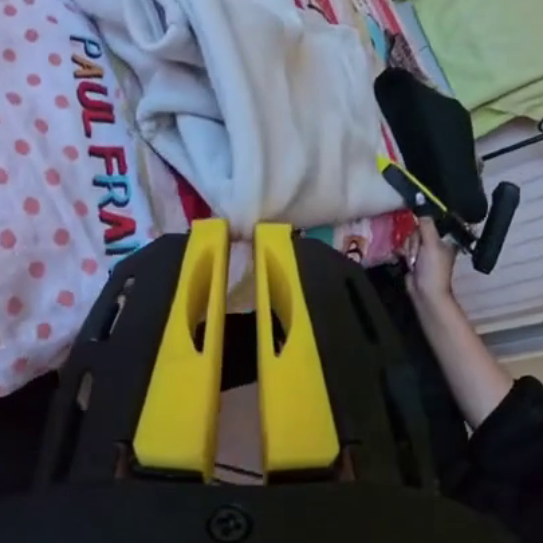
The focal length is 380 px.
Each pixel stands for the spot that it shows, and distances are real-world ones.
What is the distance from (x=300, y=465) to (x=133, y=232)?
8.13 inches

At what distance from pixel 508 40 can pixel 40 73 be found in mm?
2734

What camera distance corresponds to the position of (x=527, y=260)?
2.501 metres

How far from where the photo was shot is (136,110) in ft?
0.832

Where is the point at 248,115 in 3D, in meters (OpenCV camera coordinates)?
(-0.014, -0.101, 0.233)

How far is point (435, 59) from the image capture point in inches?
83.72

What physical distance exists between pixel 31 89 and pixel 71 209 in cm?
8.6

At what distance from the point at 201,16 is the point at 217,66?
0.118ft

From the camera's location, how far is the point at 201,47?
217mm

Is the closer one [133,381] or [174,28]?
[133,381]

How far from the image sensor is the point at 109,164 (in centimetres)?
22.9

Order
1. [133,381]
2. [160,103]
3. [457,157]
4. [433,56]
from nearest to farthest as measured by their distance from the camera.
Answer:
[133,381] → [160,103] → [457,157] → [433,56]

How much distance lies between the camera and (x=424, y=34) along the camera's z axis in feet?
6.965

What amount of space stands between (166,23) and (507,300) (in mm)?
3113

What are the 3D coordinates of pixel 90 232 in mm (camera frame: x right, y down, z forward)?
(-110, -22, 213)

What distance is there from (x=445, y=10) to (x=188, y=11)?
269.8 centimetres

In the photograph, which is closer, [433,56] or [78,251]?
[78,251]

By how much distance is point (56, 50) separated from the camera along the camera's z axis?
20.8 cm

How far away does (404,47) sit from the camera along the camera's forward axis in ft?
3.563

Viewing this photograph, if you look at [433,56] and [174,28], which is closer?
[174,28]

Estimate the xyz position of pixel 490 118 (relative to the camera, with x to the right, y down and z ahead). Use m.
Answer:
(1.498, -0.991, 2.188)

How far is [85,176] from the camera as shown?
0.215m

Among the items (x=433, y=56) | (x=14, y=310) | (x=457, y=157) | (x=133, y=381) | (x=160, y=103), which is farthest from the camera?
(x=433, y=56)
